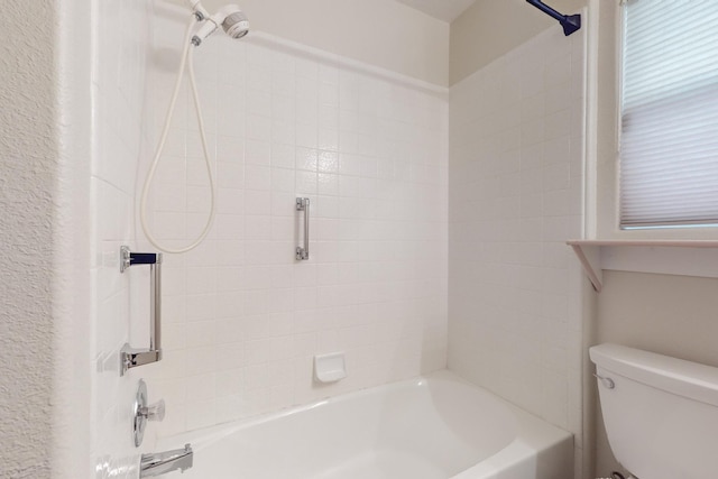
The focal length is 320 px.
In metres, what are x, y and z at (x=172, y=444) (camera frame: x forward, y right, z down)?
(1.27, -0.73, 0.81)

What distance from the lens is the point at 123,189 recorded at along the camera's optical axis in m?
0.76

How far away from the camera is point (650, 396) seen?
101 cm

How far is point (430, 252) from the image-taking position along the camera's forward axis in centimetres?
193

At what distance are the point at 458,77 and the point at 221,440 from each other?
222 cm

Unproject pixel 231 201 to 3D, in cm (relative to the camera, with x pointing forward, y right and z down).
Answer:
(143, -56, -17)

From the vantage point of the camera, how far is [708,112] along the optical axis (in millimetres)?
1037

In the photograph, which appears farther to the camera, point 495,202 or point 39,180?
point 495,202

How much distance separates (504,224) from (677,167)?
66cm

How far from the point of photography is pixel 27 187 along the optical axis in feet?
1.21

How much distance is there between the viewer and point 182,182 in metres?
1.33

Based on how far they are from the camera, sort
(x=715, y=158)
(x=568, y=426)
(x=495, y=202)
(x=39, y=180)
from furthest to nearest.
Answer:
(x=495, y=202)
(x=568, y=426)
(x=715, y=158)
(x=39, y=180)

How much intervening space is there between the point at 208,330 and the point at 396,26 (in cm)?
188

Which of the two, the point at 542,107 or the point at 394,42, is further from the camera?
the point at 394,42

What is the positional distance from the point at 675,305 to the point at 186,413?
6.21ft

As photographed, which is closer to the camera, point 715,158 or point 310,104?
point 715,158

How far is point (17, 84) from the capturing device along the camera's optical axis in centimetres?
37

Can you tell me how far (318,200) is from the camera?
5.29ft

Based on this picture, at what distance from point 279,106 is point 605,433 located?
1975 mm

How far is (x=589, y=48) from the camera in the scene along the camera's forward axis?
1.29 meters

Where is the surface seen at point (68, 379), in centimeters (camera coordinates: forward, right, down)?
(39, -35, 17)

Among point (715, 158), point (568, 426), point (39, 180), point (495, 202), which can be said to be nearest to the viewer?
point (39, 180)

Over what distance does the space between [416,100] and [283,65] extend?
0.78 metres
